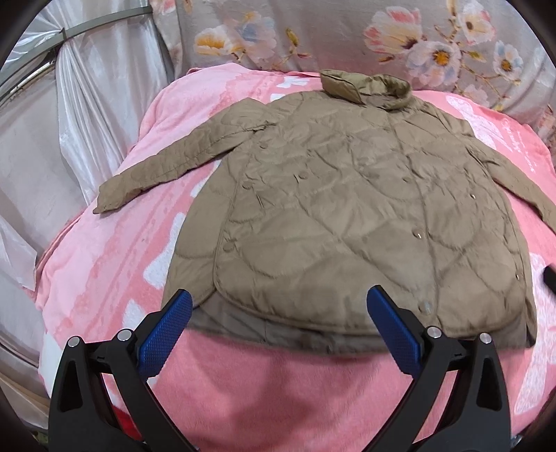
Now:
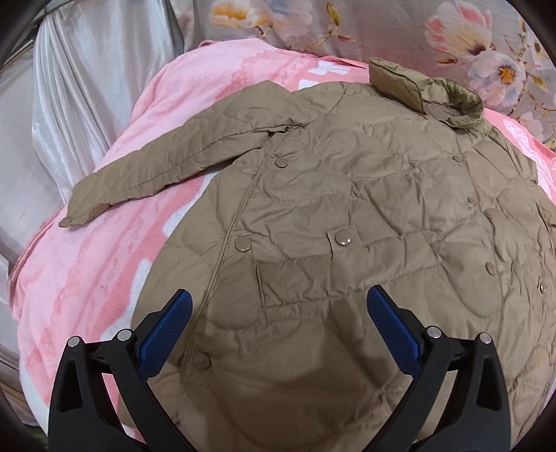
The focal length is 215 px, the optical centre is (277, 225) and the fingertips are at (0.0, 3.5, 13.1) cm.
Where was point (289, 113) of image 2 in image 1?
[265, 117]
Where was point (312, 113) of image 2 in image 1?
[280, 116]
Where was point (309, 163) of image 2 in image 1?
[281, 143]
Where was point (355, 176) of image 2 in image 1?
[309, 146]
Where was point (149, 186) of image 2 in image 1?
[174, 173]
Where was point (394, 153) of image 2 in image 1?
[335, 131]
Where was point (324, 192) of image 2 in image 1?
[291, 156]
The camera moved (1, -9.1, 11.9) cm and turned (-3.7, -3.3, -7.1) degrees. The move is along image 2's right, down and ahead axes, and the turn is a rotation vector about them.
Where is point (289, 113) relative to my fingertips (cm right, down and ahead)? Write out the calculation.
In image 1: (265, 117)
Lens distortion: too large to triangulate
Depth ≈ 25.0 cm
Right of the camera ≈ 1.5 cm
Down from the camera ≈ -14.5 cm
Offset = (right, down, depth) − fingertips = (1.5, -14.5, 25.0) − (0.0, 3.5, 13.1) = (1.5, -18.0, 11.9) cm
If I closed now, would that point be between the fingertips? no
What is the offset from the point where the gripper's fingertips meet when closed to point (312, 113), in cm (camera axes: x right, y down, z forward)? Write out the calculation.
In image 1: (280, 116)
Lens distortion: too large to triangulate
Depth ≈ 25.8 cm
Right of the camera ≈ 4.7 cm
Down from the camera ≈ -15.2 cm
Offset = (right, down, depth) − fingertips = (4.7, -15.2, 25.8) − (0.0, 3.5, 13.1) = (4.7, -18.7, 12.7) cm
If I closed now, would that point be between the fingertips? no
